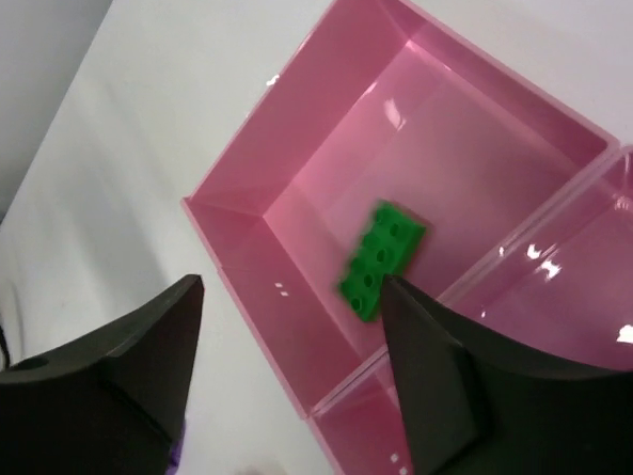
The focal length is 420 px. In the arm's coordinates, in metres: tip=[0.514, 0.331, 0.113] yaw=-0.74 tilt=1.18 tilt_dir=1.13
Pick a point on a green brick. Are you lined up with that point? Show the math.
Green brick: at (392, 237)
Spot straight below the gripper: (411, 298)
Error right in the image ≈ -0.003 m
Error up in the image ≈ 0.035 m
Image right, in the arm's axes = (cos(yaw), sin(yaw)) = (cos(-0.74), sin(-0.74)) = (0.738, -0.674)
Image up, in the arm's axes = (-sin(yaw), cos(yaw)) = (0.674, 0.738)
Move = error right × image right + error up × image up = -0.003 × (0.738, -0.674) + 0.035 × (0.674, 0.738) = (0.021, 0.028) m
Goal = tip + move = (0.514, 0.331) + (0.021, 0.028) = (0.535, 0.359) m
Distance to move = √(0.021² + 0.028²) = 0.035 m
Lined up (within 0.02 m)? 0.035 ≥ 0.02, so no
